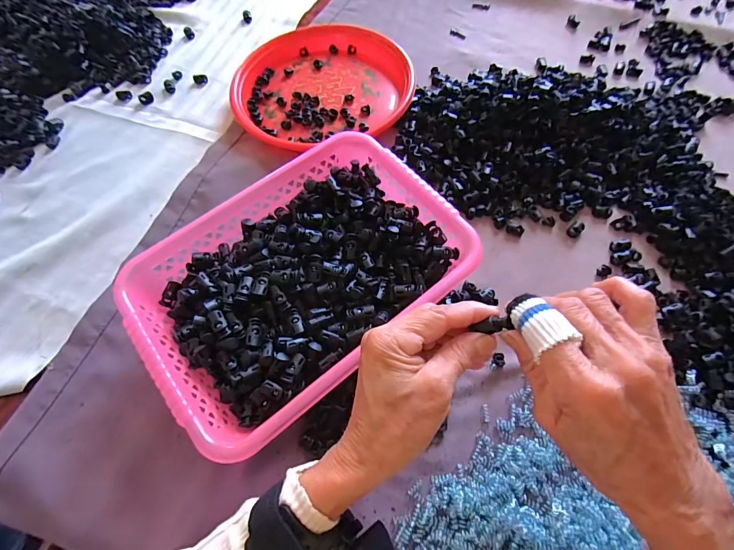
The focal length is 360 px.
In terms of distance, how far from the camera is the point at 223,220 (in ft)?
1.25

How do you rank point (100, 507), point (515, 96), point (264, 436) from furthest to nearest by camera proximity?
point (515, 96), point (100, 507), point (264, 436)

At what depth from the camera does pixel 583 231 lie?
439 millimetres

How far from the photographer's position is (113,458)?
345mm

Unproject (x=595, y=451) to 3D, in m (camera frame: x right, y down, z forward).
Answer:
(0.112, 0.087, 0.178)

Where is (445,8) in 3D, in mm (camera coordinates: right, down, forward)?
(137, -463, 630)

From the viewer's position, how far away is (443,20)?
2.030 feet

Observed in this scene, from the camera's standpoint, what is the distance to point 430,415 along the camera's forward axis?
8.00 inches

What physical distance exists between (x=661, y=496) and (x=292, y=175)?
0.39 m

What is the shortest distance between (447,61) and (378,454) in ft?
1.91

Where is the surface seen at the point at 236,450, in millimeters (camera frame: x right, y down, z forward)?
(-101, 136, 280)

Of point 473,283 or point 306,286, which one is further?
point 473,283

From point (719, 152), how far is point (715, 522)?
0.53 metres

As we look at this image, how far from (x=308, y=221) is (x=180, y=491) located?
0.28m

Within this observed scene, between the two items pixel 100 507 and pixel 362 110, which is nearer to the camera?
pixel 100 507

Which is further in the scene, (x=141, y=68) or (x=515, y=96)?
(x=141, y=68)

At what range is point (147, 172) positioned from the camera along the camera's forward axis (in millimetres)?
491

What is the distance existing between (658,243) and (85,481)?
65.3 centimetres

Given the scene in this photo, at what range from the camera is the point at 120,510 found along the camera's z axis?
331 millimetres

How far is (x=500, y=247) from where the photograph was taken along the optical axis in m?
0.43

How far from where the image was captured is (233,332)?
0.34m

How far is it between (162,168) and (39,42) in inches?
12.10

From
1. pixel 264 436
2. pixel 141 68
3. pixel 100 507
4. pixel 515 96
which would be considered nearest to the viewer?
pixel 264 436
